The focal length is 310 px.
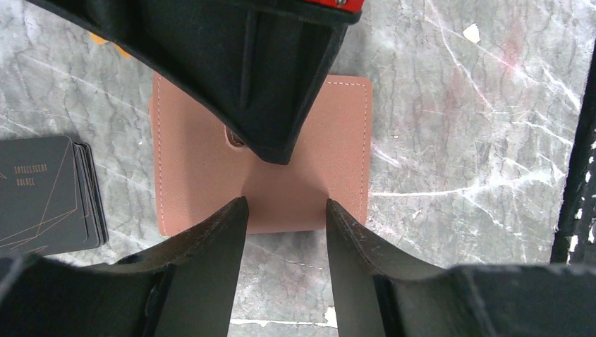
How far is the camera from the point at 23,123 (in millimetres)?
150

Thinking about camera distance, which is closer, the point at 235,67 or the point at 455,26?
the point at 235,67

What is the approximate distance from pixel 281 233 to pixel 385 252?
0.299 ft

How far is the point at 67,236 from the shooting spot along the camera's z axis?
0.499 ft

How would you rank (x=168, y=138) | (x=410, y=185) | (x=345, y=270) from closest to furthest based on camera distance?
(x=345, y=270) < (x=168, y=138) < (x=410, y=185)

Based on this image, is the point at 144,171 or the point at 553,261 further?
the point at 553,261

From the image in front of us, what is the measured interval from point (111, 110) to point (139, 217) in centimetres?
5.7

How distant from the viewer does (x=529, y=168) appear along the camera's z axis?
176 mm

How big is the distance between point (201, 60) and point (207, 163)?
6.1cm

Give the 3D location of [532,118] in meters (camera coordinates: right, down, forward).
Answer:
(0.134, -0.028, 0.173)

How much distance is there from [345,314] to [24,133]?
0.174m

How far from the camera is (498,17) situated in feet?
0.541

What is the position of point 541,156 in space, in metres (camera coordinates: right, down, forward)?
(0.142, -0.007, 0.176)

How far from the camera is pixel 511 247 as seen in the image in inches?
7.12

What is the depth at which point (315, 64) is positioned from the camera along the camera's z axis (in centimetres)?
9.7

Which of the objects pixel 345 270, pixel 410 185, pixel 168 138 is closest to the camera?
pixel 345 270

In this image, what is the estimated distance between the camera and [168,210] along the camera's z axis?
0.488 feet

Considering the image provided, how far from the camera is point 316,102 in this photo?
15.1cm

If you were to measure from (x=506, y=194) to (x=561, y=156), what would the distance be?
0.039 metres

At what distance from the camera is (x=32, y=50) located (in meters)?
0.147

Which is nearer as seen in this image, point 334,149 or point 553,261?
point 334,149

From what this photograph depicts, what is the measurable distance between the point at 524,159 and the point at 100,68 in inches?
9.28

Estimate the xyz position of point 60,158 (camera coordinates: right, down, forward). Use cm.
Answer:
(-11.7, -0.5, 14.8)
